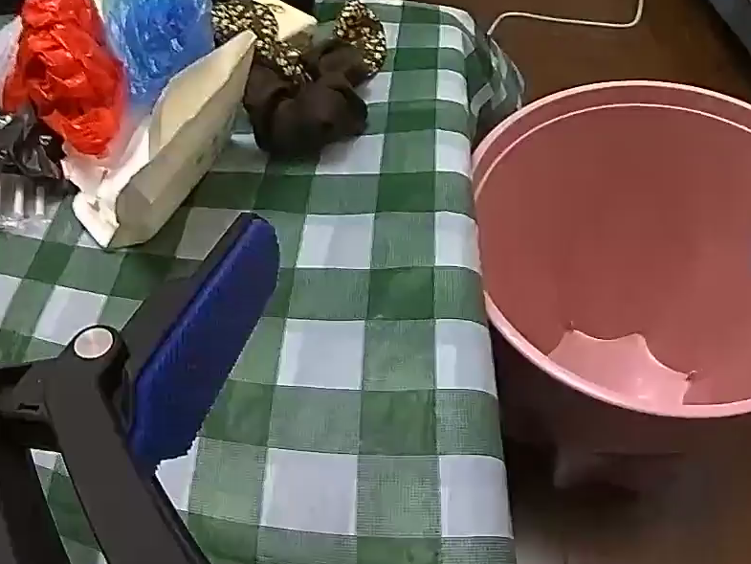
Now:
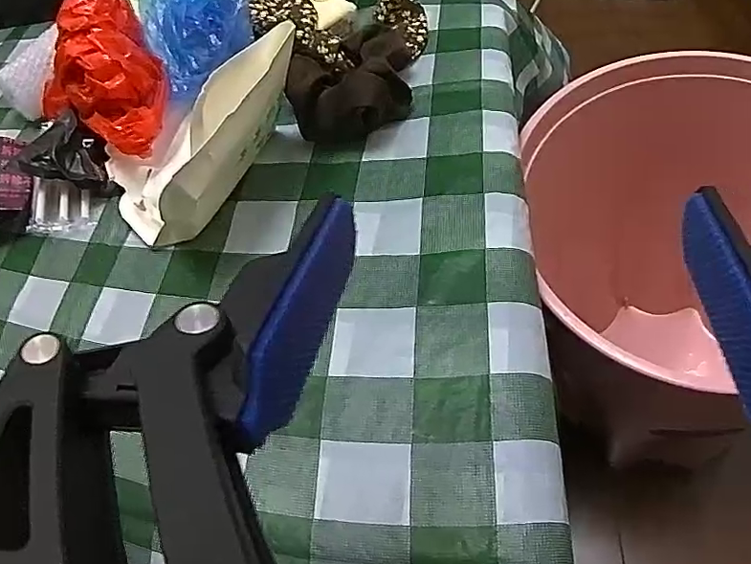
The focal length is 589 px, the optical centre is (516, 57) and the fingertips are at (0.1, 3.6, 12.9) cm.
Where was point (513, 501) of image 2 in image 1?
[457, 515]
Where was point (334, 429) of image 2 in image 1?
[282, 438]
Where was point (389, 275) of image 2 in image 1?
[340, 288]
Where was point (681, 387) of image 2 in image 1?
[630, 410]
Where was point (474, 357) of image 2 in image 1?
[420, 372]
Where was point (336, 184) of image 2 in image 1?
[287, 196]
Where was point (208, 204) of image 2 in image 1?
[163, 209]
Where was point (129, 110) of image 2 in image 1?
[88, 110]
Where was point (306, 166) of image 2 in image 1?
[261, 176]
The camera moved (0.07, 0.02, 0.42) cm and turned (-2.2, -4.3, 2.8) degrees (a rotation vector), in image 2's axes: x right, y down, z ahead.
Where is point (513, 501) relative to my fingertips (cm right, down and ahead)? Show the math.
Match in image 1: (457, 515)
Lens distortion: too large to triangulate
Estimated depth: about 14.9 cm
Right of the camera: about -0.1 cm
Down from the camera: about 14.2 cm
From the fingertips = (right, down, depth) - fingertips = (-0.1, 14.2, 14.9) - (0.1, 3.6, 12.9) = (-0.2, 10.6, 2.0) cm
Would closing now pinch that exact spot? no
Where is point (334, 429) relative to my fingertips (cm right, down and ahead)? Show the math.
Match in image 1: (282, 438)
Lens distortion: too large to triangulate
Estimated depth: about 17.0 cm
Right of the camera: about -6.4 cm
Down from the camera: about 13.1 cm
From the fingertips = (right, down, depth) - fingertips = (-6.4, 13.1, 17.0) - (0.1, 3.6, 12.9) = (-6.5, 9.5, 4.1) cm
Would closing now pinch that exact spot? no
